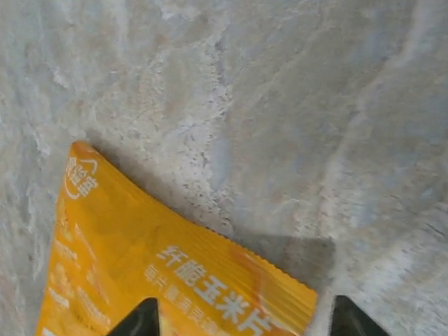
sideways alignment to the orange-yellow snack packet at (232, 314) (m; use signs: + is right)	-0.004
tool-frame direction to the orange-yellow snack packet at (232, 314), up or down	down
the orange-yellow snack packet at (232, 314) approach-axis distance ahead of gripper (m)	0.023
